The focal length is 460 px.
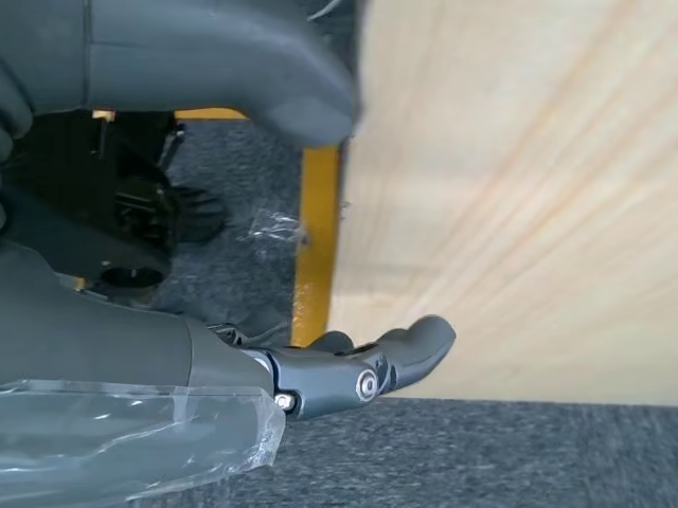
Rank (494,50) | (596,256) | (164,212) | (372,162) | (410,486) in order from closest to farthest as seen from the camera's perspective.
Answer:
(494,50)
(372,162)
(596,256)
(164,212)
(410,486)

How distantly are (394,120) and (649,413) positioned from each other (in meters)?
0.71

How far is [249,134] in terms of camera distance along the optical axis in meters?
0.71

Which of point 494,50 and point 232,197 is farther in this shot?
point 232,197

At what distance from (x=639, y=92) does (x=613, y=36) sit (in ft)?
0.07

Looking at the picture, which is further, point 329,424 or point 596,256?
point 329,424

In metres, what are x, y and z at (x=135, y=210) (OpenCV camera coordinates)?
(-0.141, -0.030, 0.310)

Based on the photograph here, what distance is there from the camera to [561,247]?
0.18m

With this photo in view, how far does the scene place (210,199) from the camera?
2.181 ft

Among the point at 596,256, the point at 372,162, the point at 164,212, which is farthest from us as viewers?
the point at 164,212

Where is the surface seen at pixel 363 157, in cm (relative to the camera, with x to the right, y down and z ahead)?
(0.7, -2.7, 12.7)

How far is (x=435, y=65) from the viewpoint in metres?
0.10

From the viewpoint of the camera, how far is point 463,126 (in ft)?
0.38

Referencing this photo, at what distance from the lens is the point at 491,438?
23.55 inches

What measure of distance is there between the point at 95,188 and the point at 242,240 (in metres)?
0.39

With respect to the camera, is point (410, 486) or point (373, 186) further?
point (410, 486)

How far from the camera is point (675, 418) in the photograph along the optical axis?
0.63 meters

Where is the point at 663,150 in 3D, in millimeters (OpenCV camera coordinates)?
(86, -27, 123)

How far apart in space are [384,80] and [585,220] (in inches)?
3.89

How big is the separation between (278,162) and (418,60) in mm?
620

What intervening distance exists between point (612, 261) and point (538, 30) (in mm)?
137

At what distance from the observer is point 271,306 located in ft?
2.11

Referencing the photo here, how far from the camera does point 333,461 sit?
57.1cm
